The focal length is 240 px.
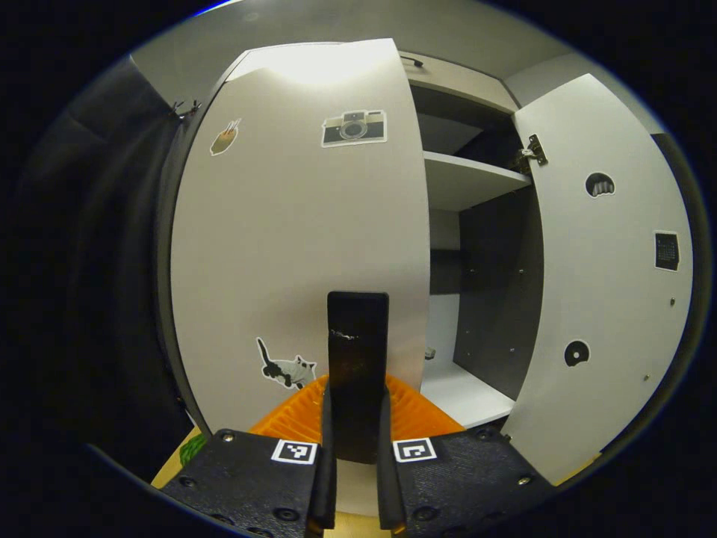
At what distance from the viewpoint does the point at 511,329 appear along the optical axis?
1.180ft

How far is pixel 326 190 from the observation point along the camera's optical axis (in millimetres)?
179

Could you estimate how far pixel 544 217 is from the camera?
27.2 cm

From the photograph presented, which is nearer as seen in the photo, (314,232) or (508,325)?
(314,232)

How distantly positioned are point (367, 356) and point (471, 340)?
1.573 ft

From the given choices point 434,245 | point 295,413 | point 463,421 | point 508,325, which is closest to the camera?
point 295,413

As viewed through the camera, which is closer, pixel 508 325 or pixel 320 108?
pixel 320 108

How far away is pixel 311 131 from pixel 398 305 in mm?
188

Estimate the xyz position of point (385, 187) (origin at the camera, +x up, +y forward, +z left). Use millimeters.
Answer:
(70, 171, -20)

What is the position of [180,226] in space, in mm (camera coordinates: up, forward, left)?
(50, 193, 183)

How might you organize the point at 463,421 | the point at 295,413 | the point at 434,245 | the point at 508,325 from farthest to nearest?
1. the point at 434,245
2. the point at 508,325
3. the point at 463,421
4. the point at 295,413

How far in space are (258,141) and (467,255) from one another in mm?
508

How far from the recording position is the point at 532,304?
307mm

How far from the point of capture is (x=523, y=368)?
0.986ft

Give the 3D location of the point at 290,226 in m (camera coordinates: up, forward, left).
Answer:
(0.039, 0.183, 0.055)

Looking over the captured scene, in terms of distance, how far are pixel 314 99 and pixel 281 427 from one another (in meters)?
0.298

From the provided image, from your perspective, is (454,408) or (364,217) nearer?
(364,217)

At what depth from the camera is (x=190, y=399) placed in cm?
19.5

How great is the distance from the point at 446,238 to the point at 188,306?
54.8cm

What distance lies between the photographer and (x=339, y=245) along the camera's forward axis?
175 millimetres

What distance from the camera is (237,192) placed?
19.1cm

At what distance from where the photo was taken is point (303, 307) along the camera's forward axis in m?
0.178

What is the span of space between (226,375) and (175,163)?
0.276 m
